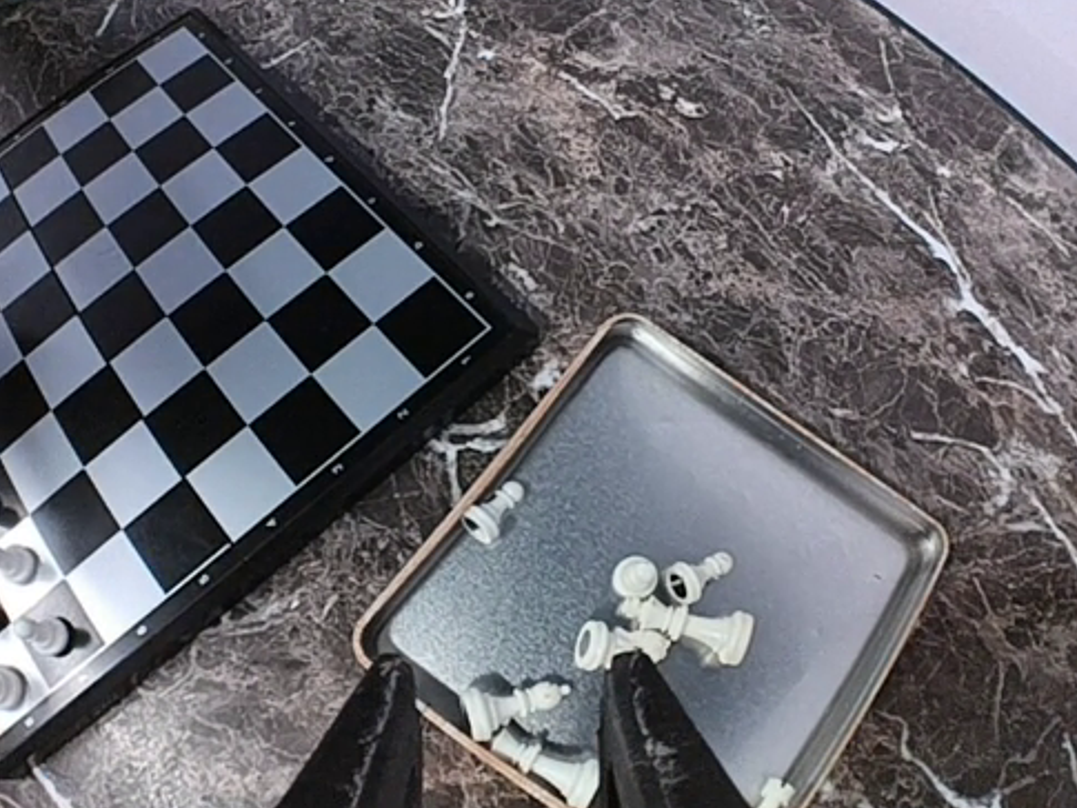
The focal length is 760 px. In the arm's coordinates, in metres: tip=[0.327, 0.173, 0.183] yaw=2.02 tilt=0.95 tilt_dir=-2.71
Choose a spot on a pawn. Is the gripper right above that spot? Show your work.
Pawn: pixel (491, 711)
Spot straight below the gripper: (497, 688)
Offset right in the image ≈ -0.003 m
Offset up in the image ≈ -0.008 m
Image right, in the arm's axes = (cos(yaw), sin(yaw)) = (cos(2.02), sin(2.02)) = (-0.434, 0.901)
Image up, in the arm's axes = (-sin(yaw), cos(yaw)) = (-0.901, -0.434)
Move = offset right · image right + offset up · image up = -0.003 · (-0.434, 0.901) + (-0.008) · (-0.901, -0.434) = (0.009, 0.001) m
New position = tip + move = (0.327, 0.173) + (0.009, 0.001) = (0.336, 0.174) m
Distance to move = √(0.009² + 0.001²) = 0.009 m
Lined up (within 0.02 m)? 0.009 < 0.02, so yes
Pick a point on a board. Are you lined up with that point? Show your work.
Board: pixel (196, 327)
Spot straight below the gripper: (497, 688)
Offset right in the image ≈ -0.124 m
Offset up in the image ≈ 0.133 m
Image right, in the arm's axes = (cos(yaw), sin(yaw)) = (cos(2.02), sin(2.02)) = (-0.434, 0.901)
Image up, in the arm's axes = (-sin(yaw), cos(yaw)) = (-0.901, -0.434)
Move = offset right · image right + offset up · image up = -0.124 · (-0.434, 0.901) + 0.133 · (-0.901, -0.434) = (-0.066, -0.169) m
New position = tip + move = (0.327, 0.173) + (-0.066, -0.169) = (0.261, 0.004) m
Distance to move = √((-0.066)² + (-0.169)²) = 0.181 m
Lined up (within 0.02 m)? 0.181 ≥ 0.02, so no
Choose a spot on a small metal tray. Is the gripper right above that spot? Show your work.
Small metal tray: pixel (649, 456)
Spot straight below the gripper: (497, 688)
Offset right in the image ≈ 0.057 m
Offset up in the image ≈ 0.087 m
Image right, in the arm's axes = (cos(yaw), sin(yaw)) = (cos(2.02), sin(2.02)) = (-0.434, 0.901)
Image up, in the arm's axes = (-sin(yaw), cos(yaw)) = (-0.901, -0.434)
Move = offset right · image right + offset up · image up = 0.057 · (-0.434, 0.901) + 0.087 · (-0.901, -0.434) = (-0.103, 0.014) m
New position = tip + move = (0.327, 0.173) + (-0.103, 0.014) = (0.224, 0.187) m
Distance to move = √((-0.103)² + 0.014²) = 0.104 m
Lined up (within 0.02 m)? 0.104 ≥ 0.02, so no
